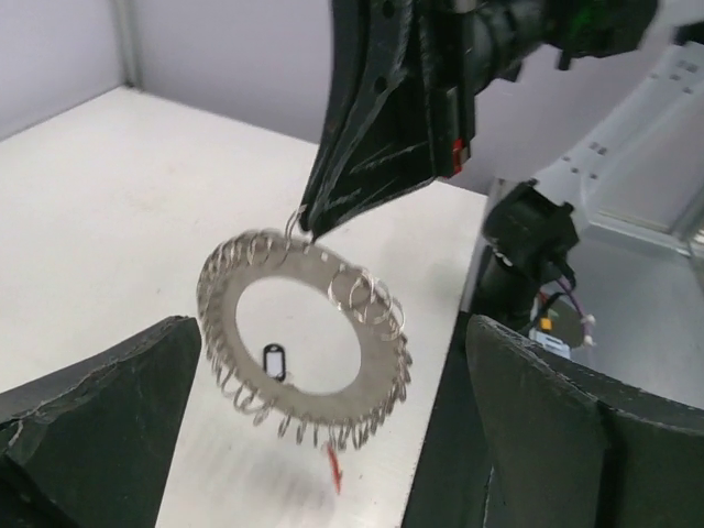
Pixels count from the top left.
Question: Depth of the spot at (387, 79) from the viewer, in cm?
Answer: 21.3 cm

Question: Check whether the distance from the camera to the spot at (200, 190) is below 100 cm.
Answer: Yes

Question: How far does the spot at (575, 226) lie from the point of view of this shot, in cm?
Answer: 44.3 cm

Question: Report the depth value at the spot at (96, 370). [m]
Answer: 0.095 m

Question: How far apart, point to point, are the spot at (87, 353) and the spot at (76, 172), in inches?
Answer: 11.6 in

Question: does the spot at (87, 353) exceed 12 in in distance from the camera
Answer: Yes

